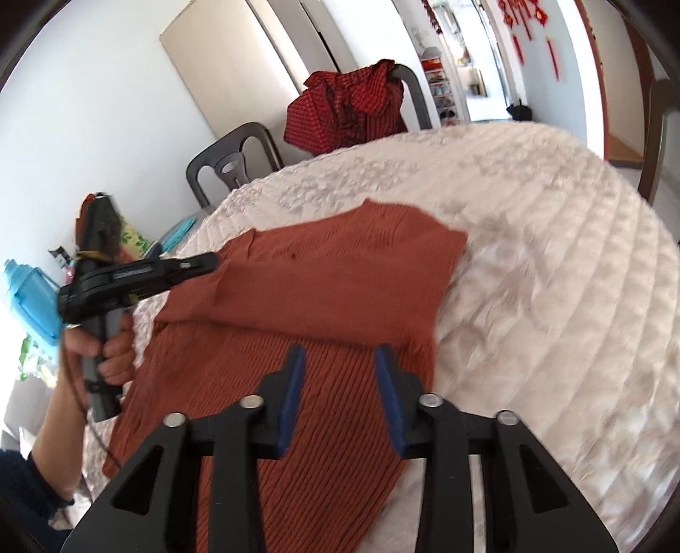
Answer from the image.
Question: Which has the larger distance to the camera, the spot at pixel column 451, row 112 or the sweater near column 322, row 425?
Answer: spot at pixel column 451, row 112

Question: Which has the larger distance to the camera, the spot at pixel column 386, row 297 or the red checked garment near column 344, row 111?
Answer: red checked garment near column 344, row 111

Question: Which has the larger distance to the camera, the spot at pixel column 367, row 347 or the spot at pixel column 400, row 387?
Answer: spot at pixel column 367, row 347

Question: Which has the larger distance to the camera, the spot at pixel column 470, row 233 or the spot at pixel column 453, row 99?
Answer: spot at pixel column 453, row 99

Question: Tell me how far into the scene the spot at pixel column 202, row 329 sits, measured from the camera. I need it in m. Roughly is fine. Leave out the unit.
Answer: 0.24

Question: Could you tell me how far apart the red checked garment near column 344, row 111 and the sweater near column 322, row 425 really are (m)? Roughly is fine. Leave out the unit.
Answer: 0.78

